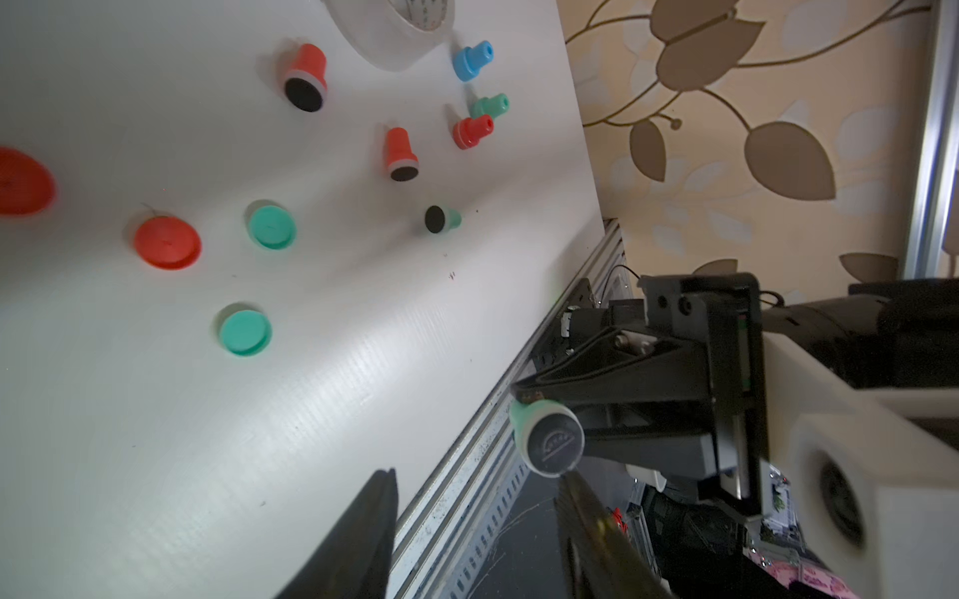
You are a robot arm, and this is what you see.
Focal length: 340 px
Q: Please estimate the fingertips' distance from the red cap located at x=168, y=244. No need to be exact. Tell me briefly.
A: Looks like 20 cm.
